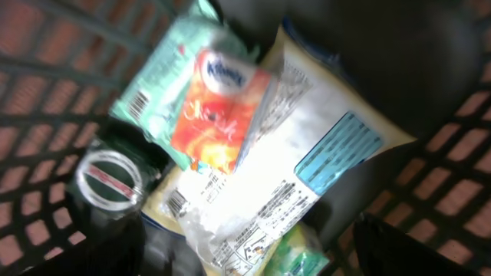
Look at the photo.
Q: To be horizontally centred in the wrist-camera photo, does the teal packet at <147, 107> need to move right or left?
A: right
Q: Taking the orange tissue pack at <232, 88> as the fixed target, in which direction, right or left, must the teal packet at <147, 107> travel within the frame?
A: right
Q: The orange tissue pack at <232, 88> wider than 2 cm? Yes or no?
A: yes
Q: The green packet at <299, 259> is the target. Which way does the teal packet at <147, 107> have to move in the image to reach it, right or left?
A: right
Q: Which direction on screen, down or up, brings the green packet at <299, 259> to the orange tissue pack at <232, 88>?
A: up
